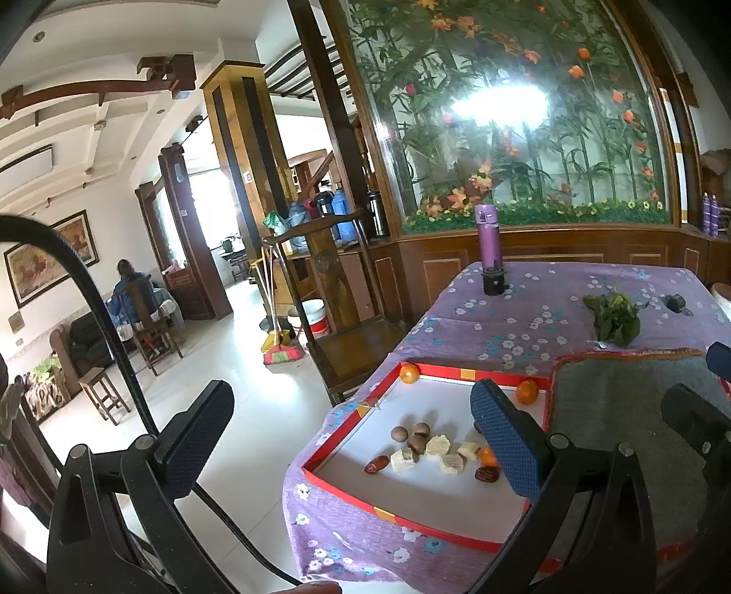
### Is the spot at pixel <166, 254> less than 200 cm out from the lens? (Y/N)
N

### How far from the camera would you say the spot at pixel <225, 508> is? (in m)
The depth is 0.92 m.

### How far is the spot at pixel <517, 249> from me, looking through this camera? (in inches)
Its depth is about 52 in.

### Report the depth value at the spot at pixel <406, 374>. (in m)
It's 0.45 m away.

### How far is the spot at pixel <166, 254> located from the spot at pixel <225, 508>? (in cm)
About 433 cm, straight-line.

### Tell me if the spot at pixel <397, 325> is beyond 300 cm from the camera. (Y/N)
N

